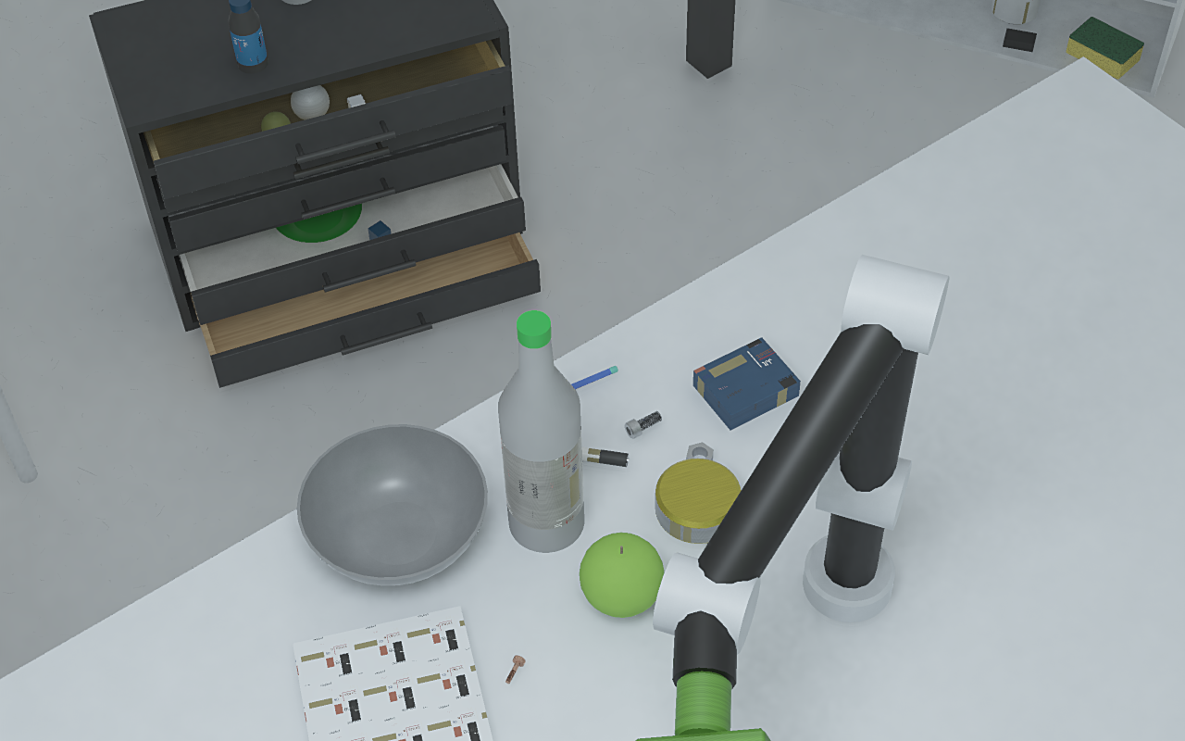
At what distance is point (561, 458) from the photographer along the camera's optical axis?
65.77 inches

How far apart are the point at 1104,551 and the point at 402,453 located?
27.67 inches

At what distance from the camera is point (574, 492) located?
1727 millimetres

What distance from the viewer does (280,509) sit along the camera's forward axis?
2664mm

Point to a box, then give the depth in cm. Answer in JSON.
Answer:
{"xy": [746, 383], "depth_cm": 187.8}

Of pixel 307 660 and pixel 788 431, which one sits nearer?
pixel 788 431

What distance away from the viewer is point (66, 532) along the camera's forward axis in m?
2.65

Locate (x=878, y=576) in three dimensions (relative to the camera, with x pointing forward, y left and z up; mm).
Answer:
(1714, -271, -196)

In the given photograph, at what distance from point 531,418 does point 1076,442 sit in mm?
598

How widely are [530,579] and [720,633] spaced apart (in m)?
0.37

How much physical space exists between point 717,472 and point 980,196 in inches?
20.79

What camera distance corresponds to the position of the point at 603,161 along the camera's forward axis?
3.12 meters

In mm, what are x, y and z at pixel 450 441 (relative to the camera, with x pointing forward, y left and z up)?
(1796, 141, -71)

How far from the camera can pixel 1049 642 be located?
170.5 centimetres

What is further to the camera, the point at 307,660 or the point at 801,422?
the point at 307,660

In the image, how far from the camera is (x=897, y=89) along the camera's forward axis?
3.23 m

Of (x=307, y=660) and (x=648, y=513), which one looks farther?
(x=648, y=513)

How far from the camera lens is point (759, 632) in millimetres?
1718
